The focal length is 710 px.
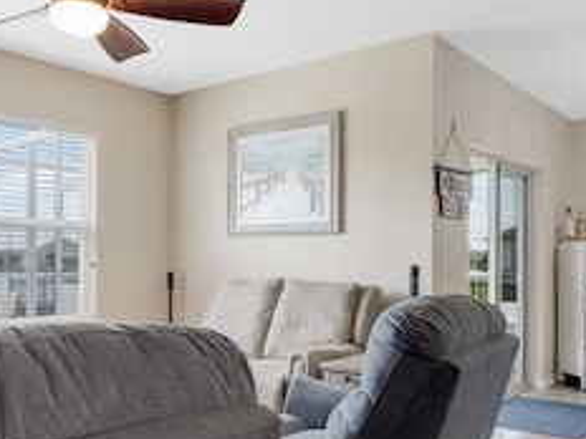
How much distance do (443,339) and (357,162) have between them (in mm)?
3107

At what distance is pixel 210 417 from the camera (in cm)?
113

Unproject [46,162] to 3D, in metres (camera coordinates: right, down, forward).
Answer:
(-1.79, -0.40, 4.99)

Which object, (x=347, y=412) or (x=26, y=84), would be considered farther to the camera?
(x=26, y=84)

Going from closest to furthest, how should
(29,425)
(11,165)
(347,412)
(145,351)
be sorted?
(29,425), (145,351), (347,412), (11,165)

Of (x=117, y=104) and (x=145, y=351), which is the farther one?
(x=117, y=104)

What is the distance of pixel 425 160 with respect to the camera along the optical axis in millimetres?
4591

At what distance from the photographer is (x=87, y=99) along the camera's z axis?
5.26 meters

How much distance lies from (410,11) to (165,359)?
3.53 meters

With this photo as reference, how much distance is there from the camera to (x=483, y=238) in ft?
19.6

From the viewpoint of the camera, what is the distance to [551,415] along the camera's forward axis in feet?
17.0

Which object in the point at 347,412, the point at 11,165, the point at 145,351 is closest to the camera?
the point at 145,351

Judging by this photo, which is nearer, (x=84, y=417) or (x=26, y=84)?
(x=84, y=417)

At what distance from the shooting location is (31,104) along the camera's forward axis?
4.85m

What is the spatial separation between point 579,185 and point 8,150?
17.7ft

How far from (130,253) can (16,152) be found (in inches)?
47.9

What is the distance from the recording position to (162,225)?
230 inches

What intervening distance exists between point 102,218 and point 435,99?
2573mm

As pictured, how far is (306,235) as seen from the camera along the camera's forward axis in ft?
16.8

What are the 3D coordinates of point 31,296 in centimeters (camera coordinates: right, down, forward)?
(-188, 55, 486)

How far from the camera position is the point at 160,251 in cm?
581

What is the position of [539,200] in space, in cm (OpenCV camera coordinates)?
(214, -15, 651)

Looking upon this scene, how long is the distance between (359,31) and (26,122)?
2.33 meters
